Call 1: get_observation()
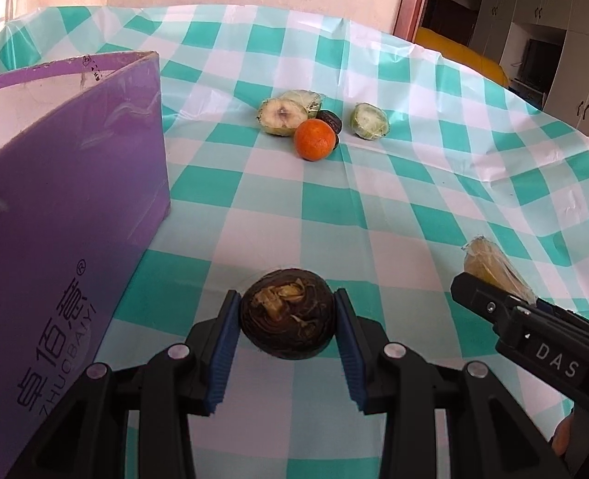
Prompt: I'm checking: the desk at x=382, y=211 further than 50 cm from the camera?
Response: No

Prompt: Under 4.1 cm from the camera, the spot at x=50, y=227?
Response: No

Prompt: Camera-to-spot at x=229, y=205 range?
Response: 22.4 cm

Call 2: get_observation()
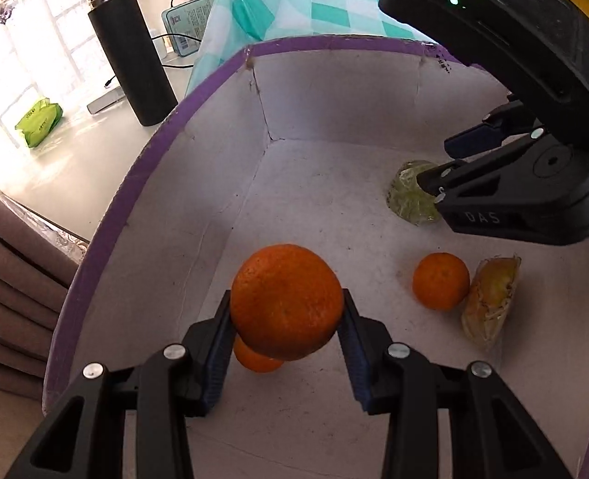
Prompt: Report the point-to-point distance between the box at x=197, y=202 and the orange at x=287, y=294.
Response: 13.9 cm

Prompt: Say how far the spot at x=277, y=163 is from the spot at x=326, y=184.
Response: 5.9 cm

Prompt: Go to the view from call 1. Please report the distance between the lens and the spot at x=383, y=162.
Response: 33.7 cm

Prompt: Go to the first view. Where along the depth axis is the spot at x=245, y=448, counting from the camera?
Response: 10.4 cm

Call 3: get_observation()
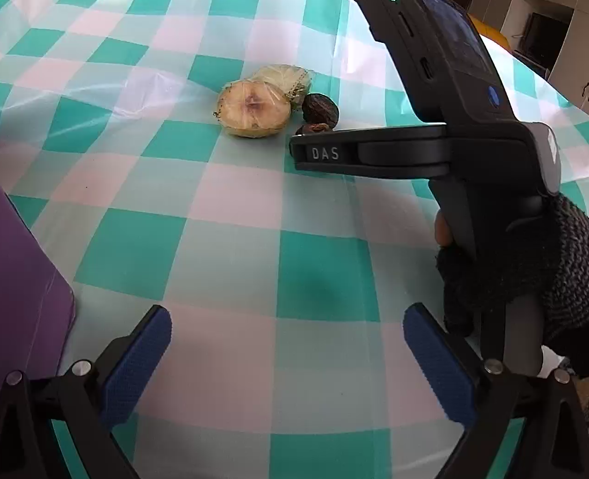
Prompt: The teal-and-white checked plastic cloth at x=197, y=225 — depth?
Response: 16.2 cm

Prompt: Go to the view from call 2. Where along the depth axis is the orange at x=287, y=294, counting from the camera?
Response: 9.4 cm

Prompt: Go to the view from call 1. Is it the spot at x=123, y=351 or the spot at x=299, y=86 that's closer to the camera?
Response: The spot at x=123, y=351

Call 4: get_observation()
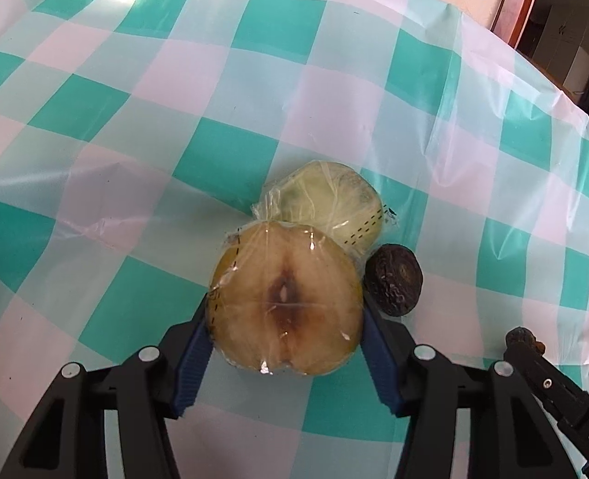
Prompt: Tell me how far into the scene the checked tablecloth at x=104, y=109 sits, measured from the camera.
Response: 14.2 cm

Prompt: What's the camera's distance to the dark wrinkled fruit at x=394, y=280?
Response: 14.4 cm

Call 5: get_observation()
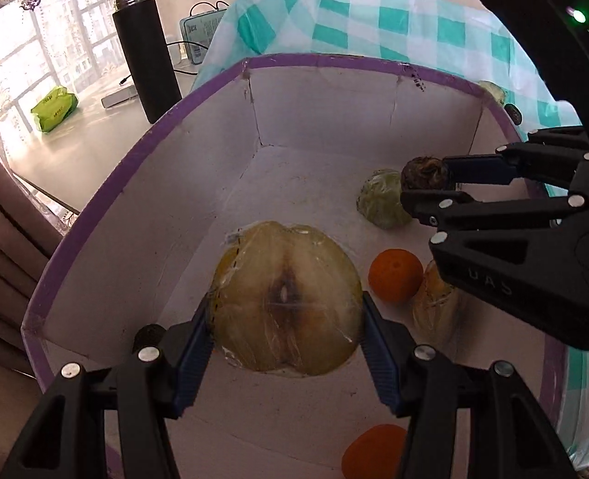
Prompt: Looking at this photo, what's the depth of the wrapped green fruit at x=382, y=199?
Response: 23.7 cm

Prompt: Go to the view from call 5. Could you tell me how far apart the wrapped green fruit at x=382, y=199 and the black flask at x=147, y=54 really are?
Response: 36.3 cm

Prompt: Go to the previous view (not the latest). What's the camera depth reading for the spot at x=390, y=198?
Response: 18.3 cm

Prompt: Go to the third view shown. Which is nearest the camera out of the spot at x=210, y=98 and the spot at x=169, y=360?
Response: The spot at x=169, y=360

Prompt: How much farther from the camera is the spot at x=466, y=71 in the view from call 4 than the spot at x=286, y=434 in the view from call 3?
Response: 5.7 cm

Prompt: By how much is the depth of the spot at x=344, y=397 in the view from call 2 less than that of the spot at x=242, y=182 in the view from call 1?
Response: 8.0 cm

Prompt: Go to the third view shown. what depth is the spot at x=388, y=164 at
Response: 10.0 cm

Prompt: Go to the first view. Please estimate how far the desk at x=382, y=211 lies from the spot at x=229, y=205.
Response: 13.8 cm

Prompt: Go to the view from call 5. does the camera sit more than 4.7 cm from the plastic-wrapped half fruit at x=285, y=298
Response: Yes

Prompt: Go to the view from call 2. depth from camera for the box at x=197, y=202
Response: 20.4 cm

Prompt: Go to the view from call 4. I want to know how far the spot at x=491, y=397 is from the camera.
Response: 5.4 cm

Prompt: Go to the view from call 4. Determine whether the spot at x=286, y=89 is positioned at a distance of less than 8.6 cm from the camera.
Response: No

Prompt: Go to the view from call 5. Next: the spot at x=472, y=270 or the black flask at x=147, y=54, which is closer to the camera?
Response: The spot at x=472, y=270

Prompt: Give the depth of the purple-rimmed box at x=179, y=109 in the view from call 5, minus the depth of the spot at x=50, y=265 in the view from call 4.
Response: 7.9 cm

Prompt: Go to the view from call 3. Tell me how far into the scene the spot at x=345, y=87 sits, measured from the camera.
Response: 29.2 cm

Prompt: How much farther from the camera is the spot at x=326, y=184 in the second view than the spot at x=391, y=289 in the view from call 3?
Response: 10.0 cm

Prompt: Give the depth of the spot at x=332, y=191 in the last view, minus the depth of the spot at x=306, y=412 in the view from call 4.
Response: 17.1 cm

